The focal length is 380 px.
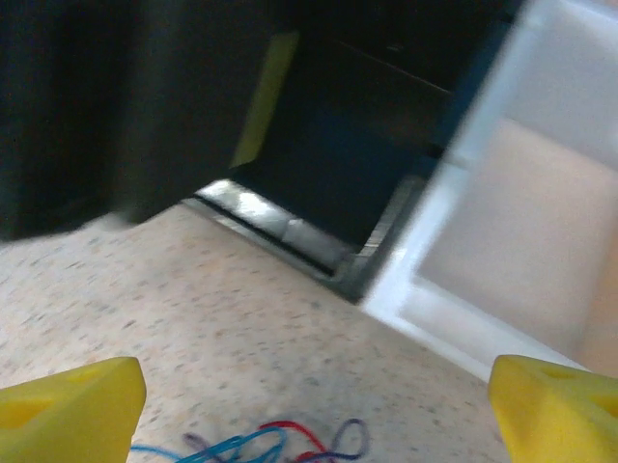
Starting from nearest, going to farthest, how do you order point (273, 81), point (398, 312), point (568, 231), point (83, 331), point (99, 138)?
point (99, 138)
point (273, 81)
point (398, 312)
point (83, 331)
point (568, 231)

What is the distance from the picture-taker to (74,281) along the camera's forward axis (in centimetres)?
20.3

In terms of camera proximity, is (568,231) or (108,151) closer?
(108,151)

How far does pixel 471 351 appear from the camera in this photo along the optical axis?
0.162m

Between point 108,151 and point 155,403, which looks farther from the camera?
point 155,403

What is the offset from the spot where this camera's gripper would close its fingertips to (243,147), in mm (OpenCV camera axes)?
(-19, -58, 7)

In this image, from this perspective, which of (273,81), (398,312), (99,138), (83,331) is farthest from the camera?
(83,331)

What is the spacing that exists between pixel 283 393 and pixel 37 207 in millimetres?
149

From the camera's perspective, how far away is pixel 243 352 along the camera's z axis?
7.55 inches

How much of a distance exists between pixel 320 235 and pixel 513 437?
0.110 metres

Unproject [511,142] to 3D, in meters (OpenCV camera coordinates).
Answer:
(0.130, -0.060, 0.242)

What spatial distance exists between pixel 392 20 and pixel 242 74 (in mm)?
187

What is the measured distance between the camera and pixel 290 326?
0.647 feet

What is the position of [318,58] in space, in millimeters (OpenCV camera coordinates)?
(5, -123, 262)

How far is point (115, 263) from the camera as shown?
0.207m

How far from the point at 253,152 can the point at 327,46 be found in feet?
0.640

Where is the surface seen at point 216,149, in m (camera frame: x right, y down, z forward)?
(-0.022, -0.021, 0.090)

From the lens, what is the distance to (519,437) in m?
0.083

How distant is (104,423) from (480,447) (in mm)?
170

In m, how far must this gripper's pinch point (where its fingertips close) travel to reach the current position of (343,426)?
0.105

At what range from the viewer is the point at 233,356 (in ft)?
0.626

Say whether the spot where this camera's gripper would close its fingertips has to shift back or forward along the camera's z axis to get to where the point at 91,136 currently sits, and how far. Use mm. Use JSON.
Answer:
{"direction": "back", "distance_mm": 25}

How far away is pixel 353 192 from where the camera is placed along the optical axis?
0.225m

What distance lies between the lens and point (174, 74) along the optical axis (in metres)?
0.068

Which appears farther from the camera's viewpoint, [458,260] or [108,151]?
[458,260]

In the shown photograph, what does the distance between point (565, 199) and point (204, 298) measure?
221mm

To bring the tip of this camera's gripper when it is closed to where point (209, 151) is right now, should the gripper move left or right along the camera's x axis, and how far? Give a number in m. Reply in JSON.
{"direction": "left", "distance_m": 0.025}
